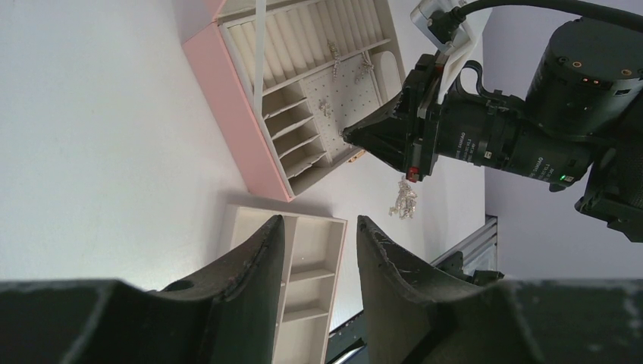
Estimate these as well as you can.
Operator: does the gripper need to shift right to line up with the box @ (296, 64)
Options: No | Yes
Robot: No
Operator: How far forward of the tool tip is the box @ (296, 64), along the tool axis?
Options: 5 cm | 11 cm | 3 cm | 22 cm
Robot: 22 cm
